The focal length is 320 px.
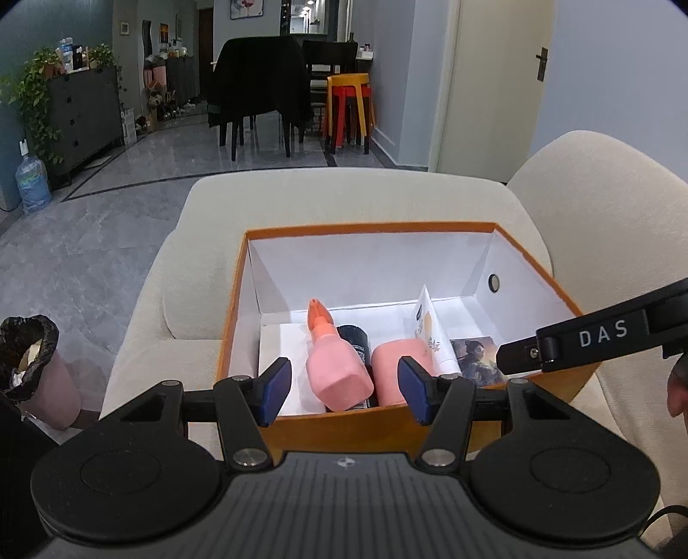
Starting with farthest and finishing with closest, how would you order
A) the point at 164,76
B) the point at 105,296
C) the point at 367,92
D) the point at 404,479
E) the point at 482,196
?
the point at 164,76 → the point at 367,92 → the point at 105,296 → the point at 482,196 → the point at 404,479

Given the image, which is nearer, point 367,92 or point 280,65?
point 280,65

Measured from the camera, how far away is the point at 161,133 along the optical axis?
2.79 m

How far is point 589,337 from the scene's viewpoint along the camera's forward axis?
10.9cm

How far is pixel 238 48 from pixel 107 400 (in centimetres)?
199.4

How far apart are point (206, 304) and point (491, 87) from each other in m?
2.02

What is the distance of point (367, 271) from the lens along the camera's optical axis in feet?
1.23

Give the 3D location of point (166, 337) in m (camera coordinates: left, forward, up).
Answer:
(0.228, 0.354, -0.059)

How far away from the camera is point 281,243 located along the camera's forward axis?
0.33 m

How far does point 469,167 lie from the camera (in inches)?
74.78

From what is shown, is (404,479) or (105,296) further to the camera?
(105,296)

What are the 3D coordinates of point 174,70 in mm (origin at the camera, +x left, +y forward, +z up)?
(2691, 3553, 3393)

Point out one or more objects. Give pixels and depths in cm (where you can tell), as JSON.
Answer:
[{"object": "white tube", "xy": [429, 331]}, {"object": "picture-printed box", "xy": [477, 357], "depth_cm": 30.8}, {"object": "pink pump bottle", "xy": [336, 360], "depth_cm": 23.6}, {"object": "pink cylinder", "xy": [393, 370]}, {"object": "black bag", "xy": [30, 365]}, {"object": "black can", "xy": [356, 340]}]

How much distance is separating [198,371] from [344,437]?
0.670 ft

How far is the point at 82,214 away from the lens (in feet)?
4.40

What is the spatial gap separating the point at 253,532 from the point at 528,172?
677mm

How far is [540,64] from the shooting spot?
141.6cm

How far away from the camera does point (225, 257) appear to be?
387 millimetres
